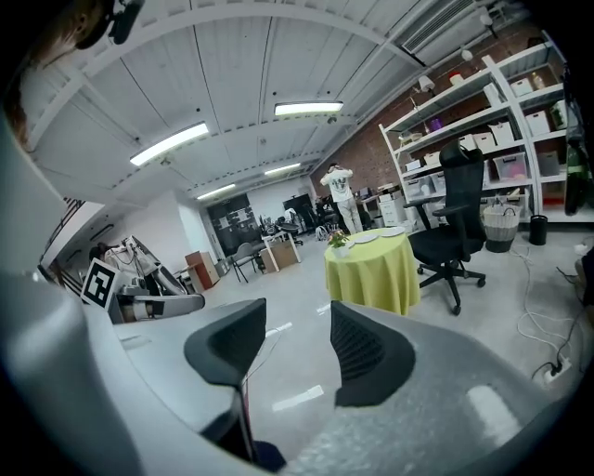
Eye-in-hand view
What's farther from the viewpoint: the plates at pixel (x=390, y=231) or the surface at (x=209, y=135)?
surface at (x=209, y=135)

Depth of the surface at (x=293, y=263) from the viewer? (Unit: m) No need to be exact. Digits only.
2.8

Could you work out the distance between the surface at (x=171, y=244) and the plates at pixel (x=390, y=231)? (Unit: m) No need to be exact. Digits only.
4.0

I'd like to know the distance between the surface at (x=184, y=281) and the surface at (x=377, y=196). (Unit: m) No need to be exact. Digits only.
5.0

